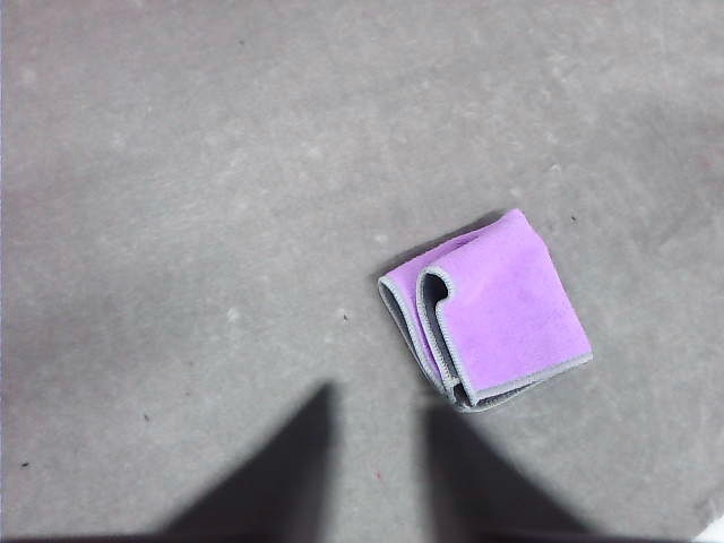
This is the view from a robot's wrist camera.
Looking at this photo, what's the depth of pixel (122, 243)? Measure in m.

0.366m

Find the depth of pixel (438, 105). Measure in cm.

45.0cm

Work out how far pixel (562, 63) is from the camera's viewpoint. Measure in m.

0.491m

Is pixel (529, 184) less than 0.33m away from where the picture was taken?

nope

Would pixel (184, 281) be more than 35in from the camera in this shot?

nope

